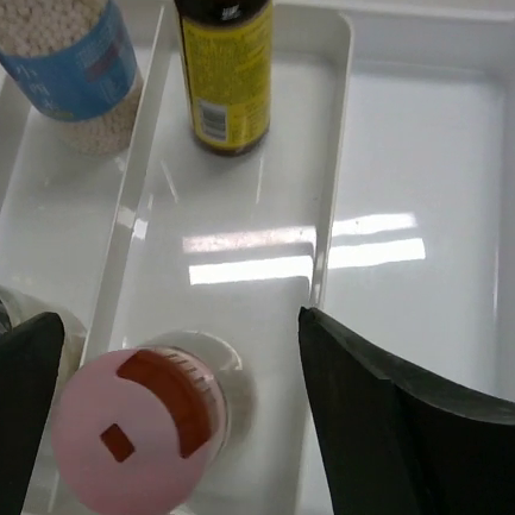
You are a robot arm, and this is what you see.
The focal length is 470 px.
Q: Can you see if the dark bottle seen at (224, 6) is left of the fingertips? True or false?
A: False.
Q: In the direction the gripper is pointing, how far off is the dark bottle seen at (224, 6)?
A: Around 89 millimeters.
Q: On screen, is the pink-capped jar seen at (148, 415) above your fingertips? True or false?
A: False.
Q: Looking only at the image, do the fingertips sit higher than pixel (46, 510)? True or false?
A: True.
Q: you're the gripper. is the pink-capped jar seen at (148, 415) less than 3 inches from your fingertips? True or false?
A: True.
